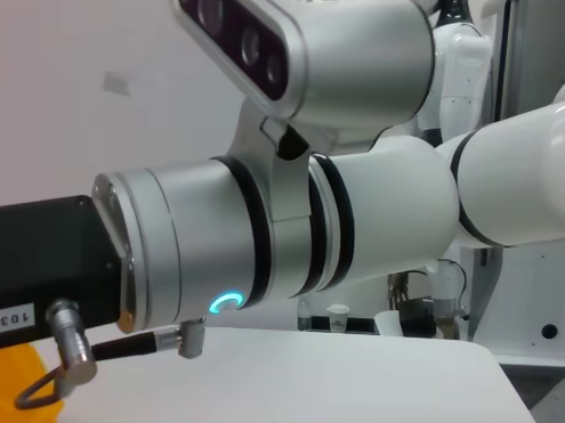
Of the point at x=177, y=413 and the point at x=558, y=55, which sits deeper in the scene? -> I think the point at x=558, y=55.
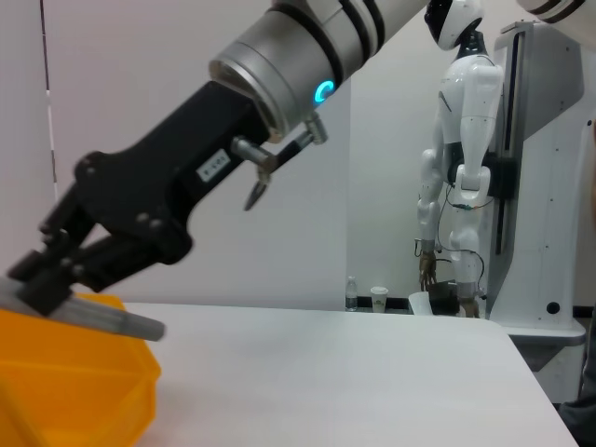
Of the point at x=427, y=380 and the point at x=44, y=333, which sits deeper in the scene? -> I think the point at x=427, y=380.
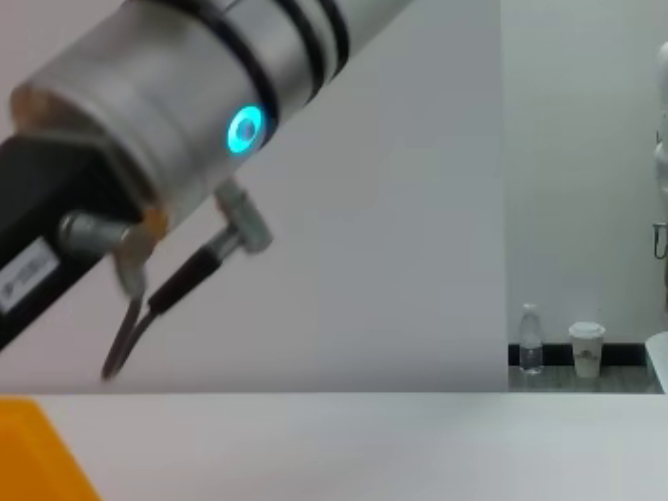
Of the point at x=385, y=155 and the point at x=564, y=82, which sits deeper in the scene? -> I think the point at x=564, y=82.
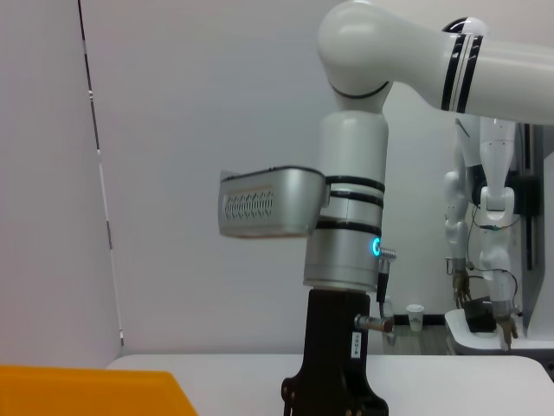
Of the point at x=539, y=347 and the point at x=191, y=146, which sits deeper in the scene? -> I think the point at x=539, y=347.
